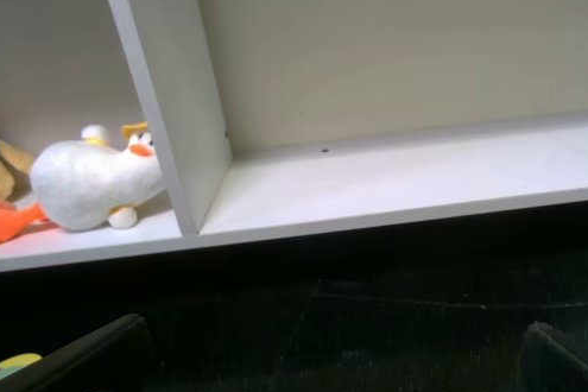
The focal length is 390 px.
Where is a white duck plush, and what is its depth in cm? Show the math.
Location: (89, 184)
Edges: (62, 142), (72, 229)
Size in pixels = √((72 - 62)² + (229 - 142)²) = 88 px
Real size ≈ 7.4 cm
Distance = focal length · real size / size in pixels = 390 · 7.4 / 88 = 32.8 cm
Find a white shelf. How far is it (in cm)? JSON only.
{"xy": [456, 166], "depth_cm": 37.7}
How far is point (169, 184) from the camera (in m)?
0.293
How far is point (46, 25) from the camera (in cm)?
39.1
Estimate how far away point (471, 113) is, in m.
0.484
